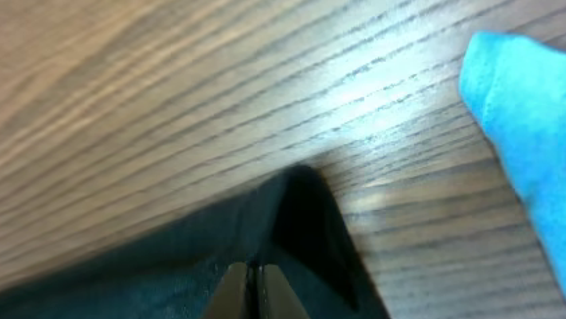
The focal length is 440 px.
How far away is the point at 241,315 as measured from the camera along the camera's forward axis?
0.07 m

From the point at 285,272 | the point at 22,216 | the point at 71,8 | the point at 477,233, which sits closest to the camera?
the point at 477,233

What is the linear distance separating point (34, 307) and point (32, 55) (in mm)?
157

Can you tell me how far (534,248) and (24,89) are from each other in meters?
0.28

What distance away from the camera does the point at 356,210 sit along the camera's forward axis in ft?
0.66

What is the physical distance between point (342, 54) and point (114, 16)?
0.418 feet

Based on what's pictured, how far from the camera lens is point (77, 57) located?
0.784 feet

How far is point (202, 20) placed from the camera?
21.3cm

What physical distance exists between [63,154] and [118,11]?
90 mm

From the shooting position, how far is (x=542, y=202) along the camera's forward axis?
163mm

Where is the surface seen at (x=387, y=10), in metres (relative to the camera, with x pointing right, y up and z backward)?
(0.045, 0.064, -0.187)

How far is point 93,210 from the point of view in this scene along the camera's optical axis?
246mm

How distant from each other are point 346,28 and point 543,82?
0.259ft

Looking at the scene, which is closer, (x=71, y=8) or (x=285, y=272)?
(x=285, y=272)

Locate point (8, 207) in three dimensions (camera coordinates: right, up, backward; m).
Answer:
(-0.174, -0.031, -0.267)

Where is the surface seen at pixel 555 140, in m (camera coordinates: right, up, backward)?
(0.096, 0.007, -0.159)

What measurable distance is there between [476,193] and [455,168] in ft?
0.04

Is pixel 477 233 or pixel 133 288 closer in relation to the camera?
pixel 477 233

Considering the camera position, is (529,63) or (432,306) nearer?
(529,63)

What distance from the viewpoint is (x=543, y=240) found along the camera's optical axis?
169 millimetres

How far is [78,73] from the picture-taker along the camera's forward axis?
0.788ft

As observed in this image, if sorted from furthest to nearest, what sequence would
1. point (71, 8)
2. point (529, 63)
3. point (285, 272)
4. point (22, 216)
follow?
1. point (22, 216)
2. point (71, 8)
3. point (285, 272)
4. point (529, 63)

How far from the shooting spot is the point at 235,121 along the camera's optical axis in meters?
0.21
